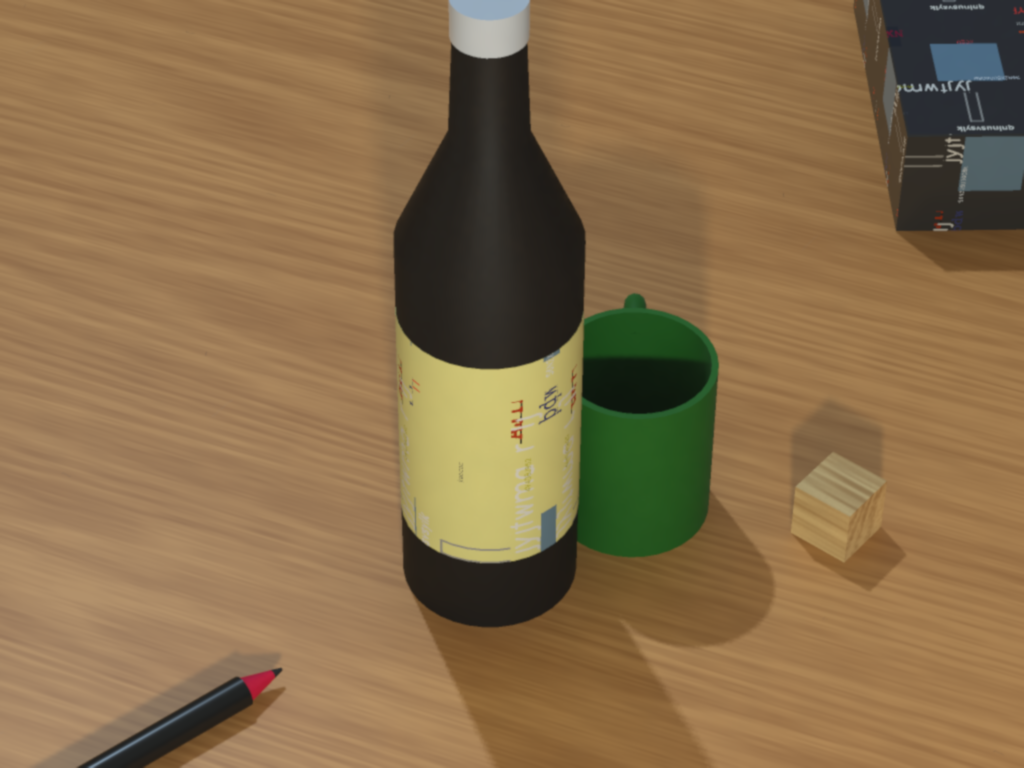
closest to cam between the surface at (946, 171) and the bottle near (489, 345)?

The bottle near (489, 345).

Say which is nearer to the lens: the surface at (568, 358) or the surface at (600, 308).

The surface at (568, 358).

How far off is the cube near (838, 506) from whoever took this picture in m?

1.25 m.

How far is the mug near (644, 454) from me, looking through this camera in m?

1.22 m.

Compute the norm of the vector from the bottle near (489, 345) to the surface at (802, 534). [m]

0.22 m.

How far off is the mug near (644, 454) from the surface at (911, 344) in m?

0.20 m.

